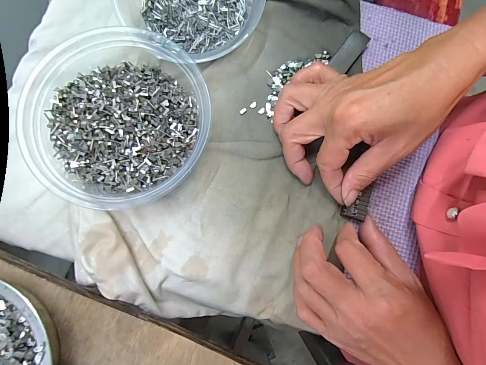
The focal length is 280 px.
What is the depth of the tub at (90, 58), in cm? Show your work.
Edges: (14, 119), (211, 117)
Actual size ≈ 15.7 cm
Size in the image = √((211 − 14)² + (119 − 117)²) = 197 px
Distance from the camera = focal length × actual size / size in the image = 280 × 15.7 / 197 = 22.3 cm
